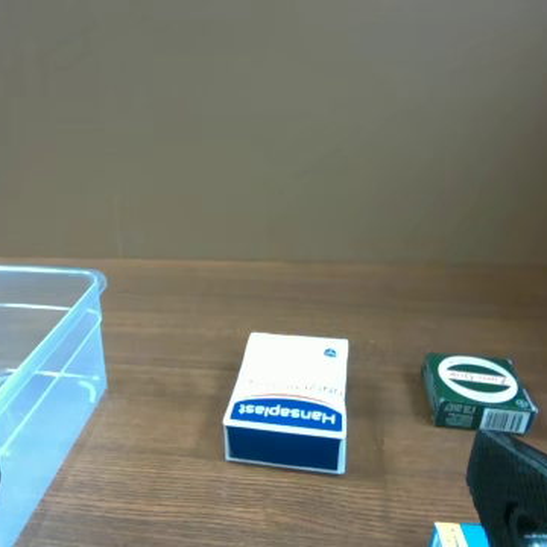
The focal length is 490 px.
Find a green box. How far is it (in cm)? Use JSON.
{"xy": [479, 389], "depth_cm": 35.6}
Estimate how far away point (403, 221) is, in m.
0.598
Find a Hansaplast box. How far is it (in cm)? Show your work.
Pixel: (289, 398)
Edges: (230, 398), (345, 406)
Size in pixels = sqrt((345 - 230)^2 + (406 - 398)^2) = 115 px
True size: about 7.8 cm
Distance = focal length * true size / size in pixels = 490 * 7.8 / 115 = 33.2 cm
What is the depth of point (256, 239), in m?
0.624
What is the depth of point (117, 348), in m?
0.463
